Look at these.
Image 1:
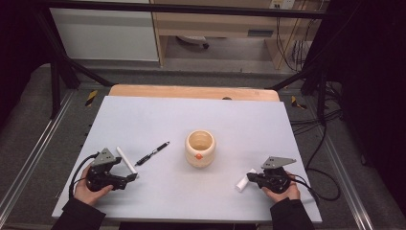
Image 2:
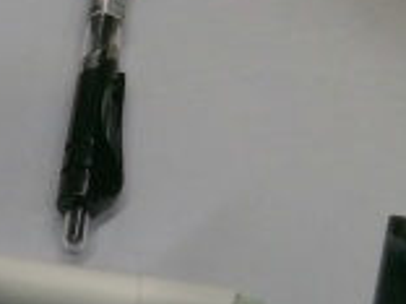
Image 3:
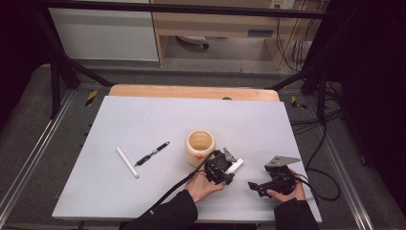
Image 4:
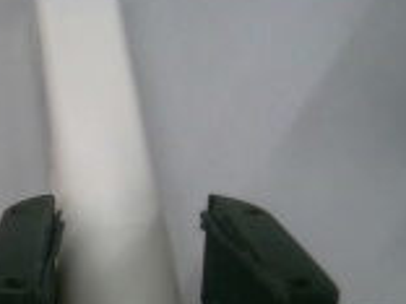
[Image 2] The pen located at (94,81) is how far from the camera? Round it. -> 16 centimetres
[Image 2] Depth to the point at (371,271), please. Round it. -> 15 centimetres
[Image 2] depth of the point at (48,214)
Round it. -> 14 centimetres
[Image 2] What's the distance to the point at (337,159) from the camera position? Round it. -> 17 centimetres
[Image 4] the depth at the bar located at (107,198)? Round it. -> 10 centimetres
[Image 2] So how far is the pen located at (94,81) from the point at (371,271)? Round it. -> 9 centimetres
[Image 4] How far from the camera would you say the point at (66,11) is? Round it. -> 13 centimetres
